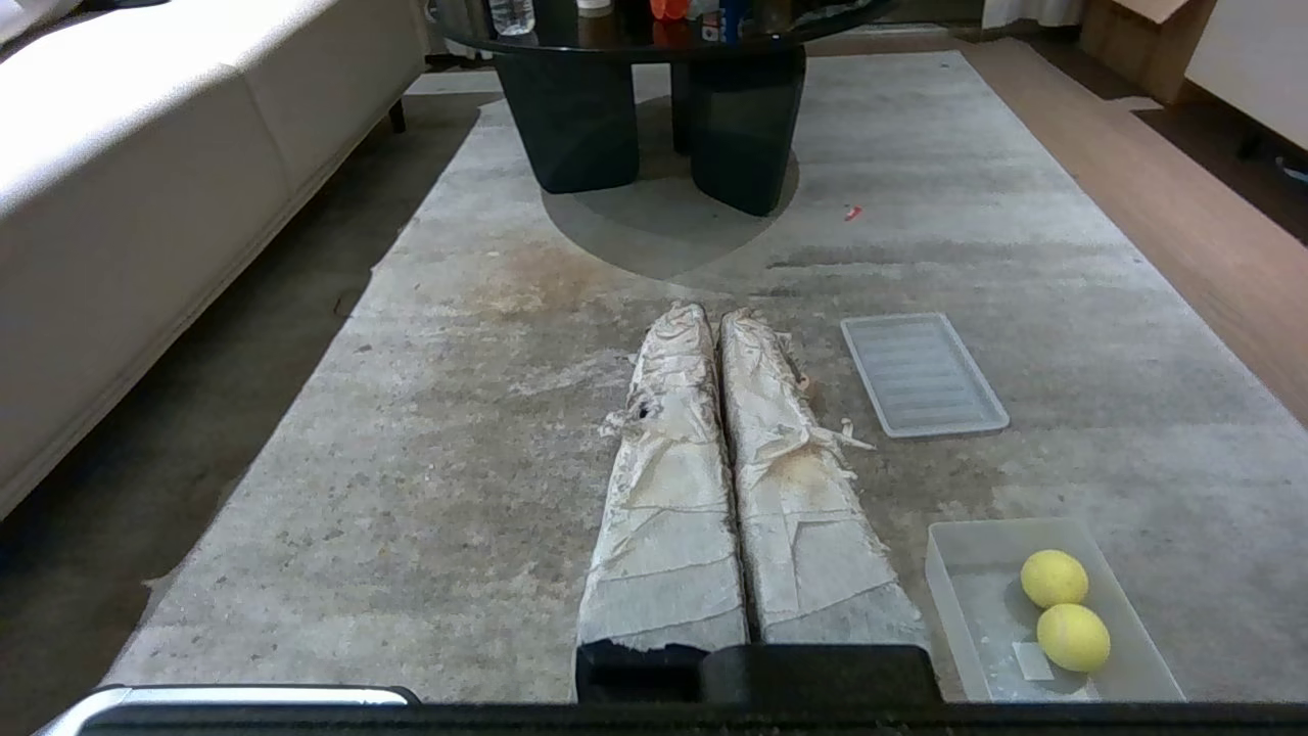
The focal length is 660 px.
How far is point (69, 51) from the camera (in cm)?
120.0
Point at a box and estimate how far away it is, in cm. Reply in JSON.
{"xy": [1141, 34], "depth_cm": 183.4}
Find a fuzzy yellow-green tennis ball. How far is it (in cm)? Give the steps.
Position in the image: (1056, 584)
Edge pixels: (1049, 549), (1058, 603)
Apparent span = √((1058 - 1049)² + (603 - 549)²) = 55 px
Physical span ≈ 5.9 cm
Distance from the camera = focal length · physical span / apparent span = 660 · 5.9 / 55 = 70.8 cm
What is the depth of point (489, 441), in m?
1.003
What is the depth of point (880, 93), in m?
1.953
